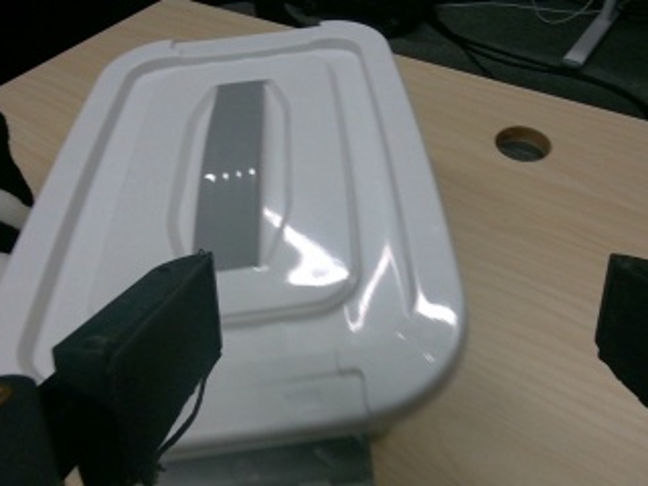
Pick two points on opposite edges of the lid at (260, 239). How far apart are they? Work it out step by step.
Physical span ≈ 17.1 cm
Edges: (8, 267), (441, 219)
Apparent span = √((441 − 8)² + (267 − 219)²) = 436 px
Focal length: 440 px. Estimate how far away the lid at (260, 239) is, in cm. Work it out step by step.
Depth = focal length × physical span ÷ apparent span = 440 × 17.1 ÷ 436 = 17.3 cm
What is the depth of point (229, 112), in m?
0.225
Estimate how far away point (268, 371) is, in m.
0.142
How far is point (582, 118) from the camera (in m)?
0.416
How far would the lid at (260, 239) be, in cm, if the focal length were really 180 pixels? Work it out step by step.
Depth = focal length × physical span ÷ apparent span = 180 × 17.1 ÷ 436 = 7.1 cm
